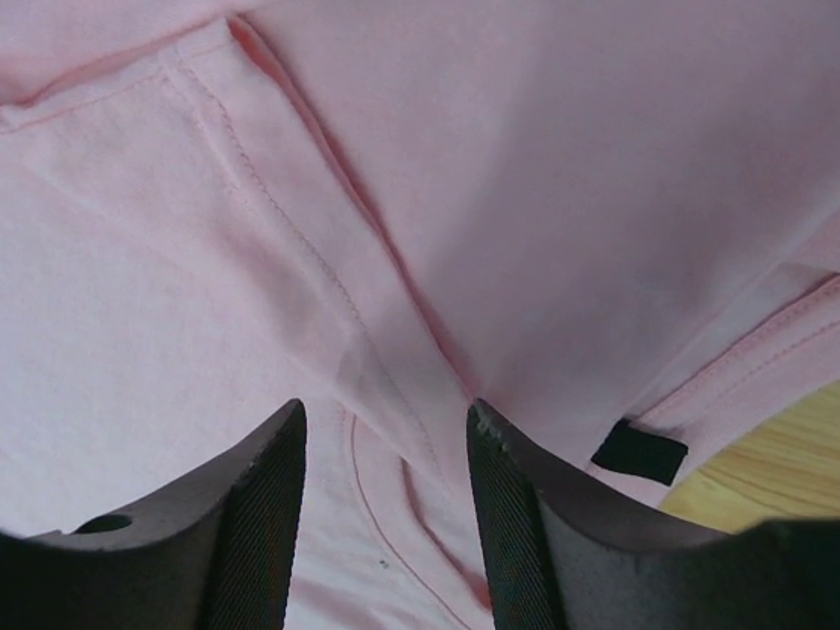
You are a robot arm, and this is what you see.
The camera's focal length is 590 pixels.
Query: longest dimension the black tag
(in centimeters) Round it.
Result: 2
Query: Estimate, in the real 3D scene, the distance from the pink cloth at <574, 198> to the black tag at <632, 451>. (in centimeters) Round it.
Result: 7
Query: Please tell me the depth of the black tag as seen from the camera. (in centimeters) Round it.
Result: 16
